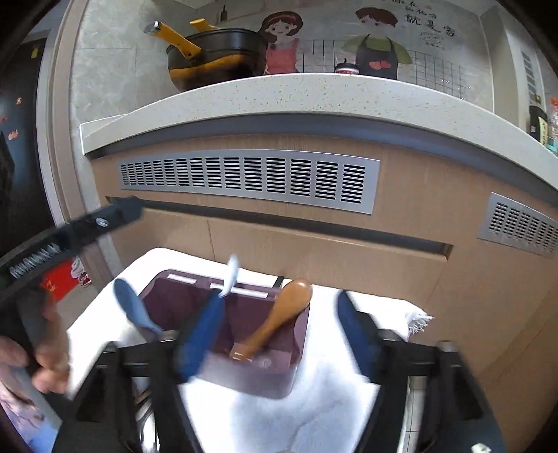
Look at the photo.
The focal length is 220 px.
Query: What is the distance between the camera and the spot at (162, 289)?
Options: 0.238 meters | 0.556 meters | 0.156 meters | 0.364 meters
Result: 0.238 meters
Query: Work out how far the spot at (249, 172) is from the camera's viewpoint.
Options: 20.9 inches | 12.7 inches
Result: 12.7 inches
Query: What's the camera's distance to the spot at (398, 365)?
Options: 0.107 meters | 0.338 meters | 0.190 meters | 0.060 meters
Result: 0.060 meters
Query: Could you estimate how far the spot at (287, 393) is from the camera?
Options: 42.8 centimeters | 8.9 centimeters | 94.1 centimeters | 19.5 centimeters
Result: 19.5 centimeters
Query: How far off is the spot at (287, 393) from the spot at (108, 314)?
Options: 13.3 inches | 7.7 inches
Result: 13.3 inches
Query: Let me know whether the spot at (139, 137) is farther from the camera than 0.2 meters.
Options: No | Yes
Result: Yes
